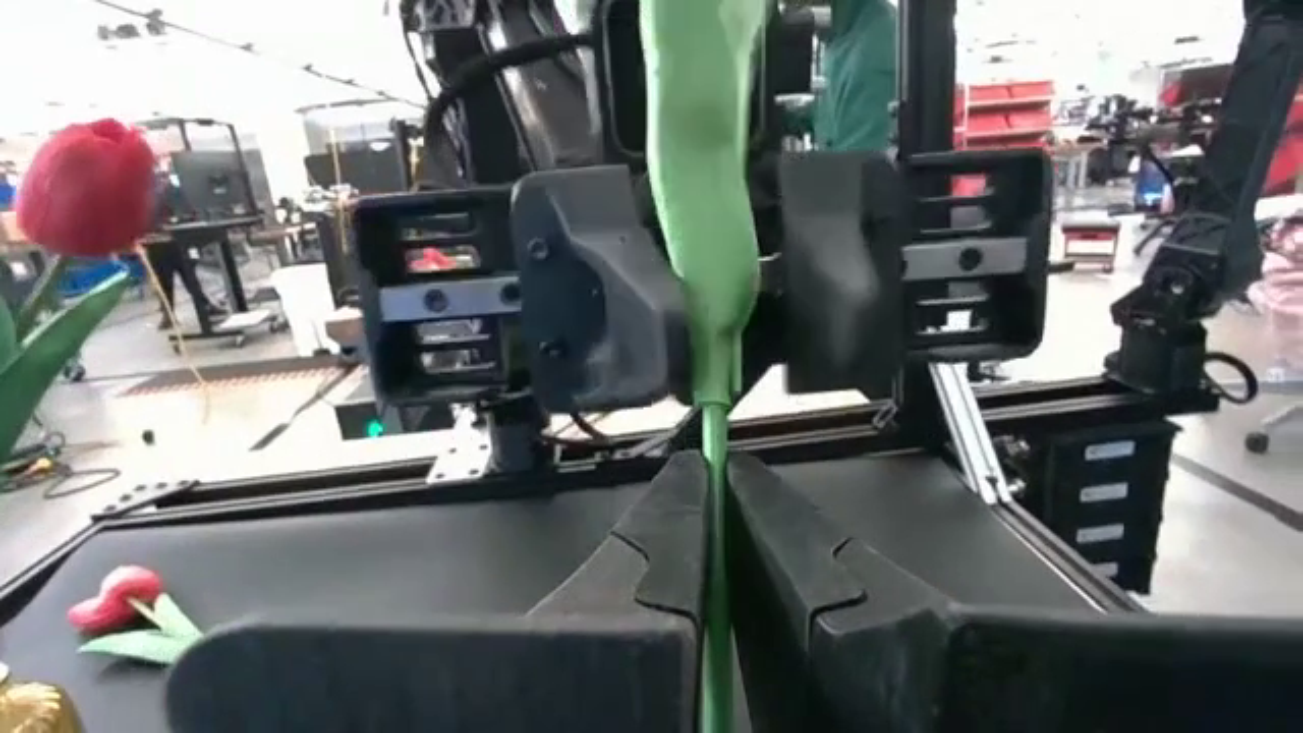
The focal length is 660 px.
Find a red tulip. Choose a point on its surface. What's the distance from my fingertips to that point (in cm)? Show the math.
Where the fingertips would meet: at (717, 487), depth ≈ 11.0 cm
Red tulip: at (84, 204), depth ≈ 19.6 cm
Forward = object depth - fingertip depth = 19.6 - 11.0 = 8.6 cm
Right of the fingertips ≈ -18.2 cm
Down from the fingertips ≈ -7.0 cm
Total distance = √(forward² + right² + down²) = √(8.6² + (-18.2)² + (-7.0)²) = 21.3 cm
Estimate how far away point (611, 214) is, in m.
0.14
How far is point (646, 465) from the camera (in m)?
0.58
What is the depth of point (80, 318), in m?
0.23
